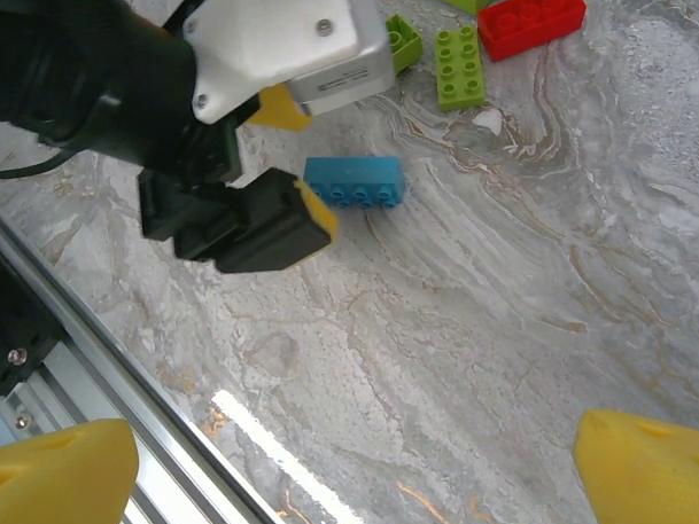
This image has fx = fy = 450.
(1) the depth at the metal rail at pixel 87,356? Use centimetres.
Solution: 34.3 cm
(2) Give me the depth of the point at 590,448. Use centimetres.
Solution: 8.8 cm
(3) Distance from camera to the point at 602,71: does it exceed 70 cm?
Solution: no
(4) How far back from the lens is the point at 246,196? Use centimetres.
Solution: 20.0 cm
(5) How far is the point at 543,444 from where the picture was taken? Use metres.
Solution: 0.245 m
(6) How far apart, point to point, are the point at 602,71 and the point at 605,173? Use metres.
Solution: 0.078 m
